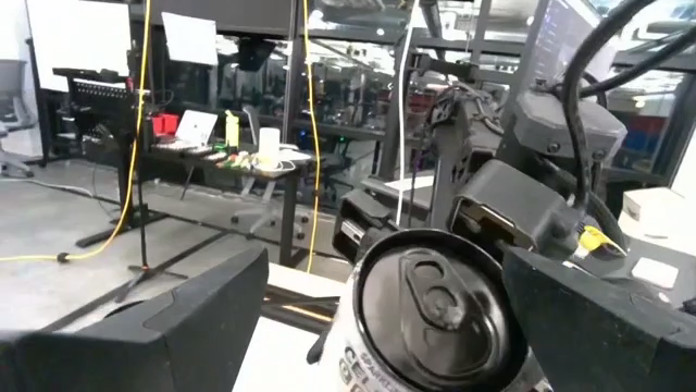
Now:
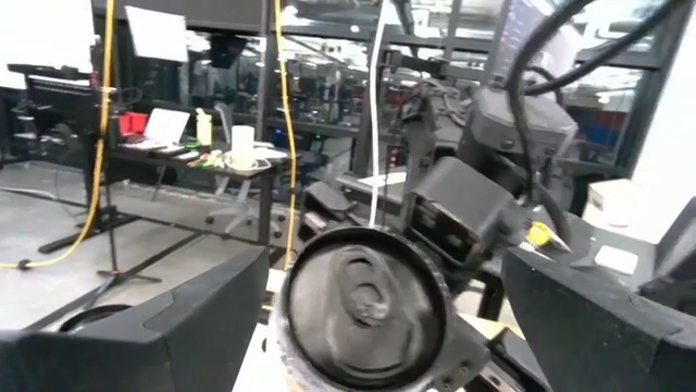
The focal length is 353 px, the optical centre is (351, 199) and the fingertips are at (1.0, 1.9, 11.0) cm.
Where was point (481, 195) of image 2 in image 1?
[532, 198]
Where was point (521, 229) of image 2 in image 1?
[575, 233]
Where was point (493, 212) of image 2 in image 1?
[546, 216]
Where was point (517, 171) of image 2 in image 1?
[561, 175]
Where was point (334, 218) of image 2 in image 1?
[373, 225]
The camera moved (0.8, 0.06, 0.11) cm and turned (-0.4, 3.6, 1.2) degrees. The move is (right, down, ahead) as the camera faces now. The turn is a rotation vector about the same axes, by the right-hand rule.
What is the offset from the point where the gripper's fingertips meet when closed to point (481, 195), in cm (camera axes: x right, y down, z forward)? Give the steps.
In image 1: (532, 198)
Lens distortion: small, but the point shifts too little to triangulate reliably
Estimated depth ~ 18.3 cm
Right of the camera = (x - centre x) * depth / focal length = (481 - 351) * 18.3 / 353 = 6.7 cm
Down from the camera = (y - centre y) * depth / focal length = (195 - 199) * 18.3 / 353 = -0.2 cm
From the fingertips = (right, down, depth) - fingertips = (6.7, -0.2, 18.3) - (1.0, 1.9, 11.0) = (5.7, -2.1, 7.3) cm
If I closed now, would that point be between the fingertips? no
